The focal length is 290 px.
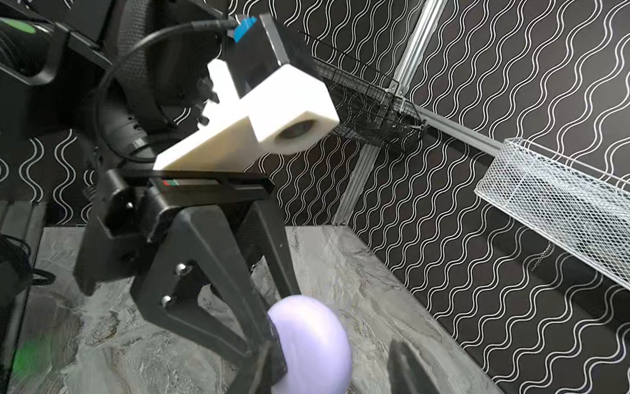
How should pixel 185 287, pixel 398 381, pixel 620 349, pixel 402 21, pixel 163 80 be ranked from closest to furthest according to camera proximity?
pixel 398 381 → pixel 185 287 → pixel 163 80 → pixel 620 349 → pixel 402 21

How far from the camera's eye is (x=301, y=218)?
90.7cm

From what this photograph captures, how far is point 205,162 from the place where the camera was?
0.154 metres

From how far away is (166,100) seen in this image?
0.610 feet

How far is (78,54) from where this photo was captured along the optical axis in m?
0.177

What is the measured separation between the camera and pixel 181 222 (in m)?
0.131

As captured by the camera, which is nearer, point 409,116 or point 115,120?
point 115,120

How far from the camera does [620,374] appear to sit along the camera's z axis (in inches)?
18.13

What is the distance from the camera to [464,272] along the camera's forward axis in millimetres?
673

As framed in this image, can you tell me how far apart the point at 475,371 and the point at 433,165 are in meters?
0.454

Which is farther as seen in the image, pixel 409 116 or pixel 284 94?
pixel 409 116

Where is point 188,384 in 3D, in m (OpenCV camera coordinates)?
(-0.160, 0.224, 0.376)

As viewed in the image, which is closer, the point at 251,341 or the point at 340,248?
the point at 251,341

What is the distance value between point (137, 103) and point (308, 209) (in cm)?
73.9

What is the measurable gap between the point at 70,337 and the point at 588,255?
71.3 centimetres

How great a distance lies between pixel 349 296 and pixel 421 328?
0.174 m

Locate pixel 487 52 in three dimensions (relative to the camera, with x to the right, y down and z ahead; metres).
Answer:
(0.412, -0.323, 0.660)

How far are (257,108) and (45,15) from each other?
51.4cm

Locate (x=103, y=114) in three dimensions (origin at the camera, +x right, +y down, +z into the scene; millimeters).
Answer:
(-125, -46, 178)

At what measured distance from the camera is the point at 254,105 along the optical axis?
4.72 inches

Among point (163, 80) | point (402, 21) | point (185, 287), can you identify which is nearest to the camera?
point (185, 287)

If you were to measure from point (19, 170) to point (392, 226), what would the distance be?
0.807m

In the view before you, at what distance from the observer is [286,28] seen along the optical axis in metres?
0.126
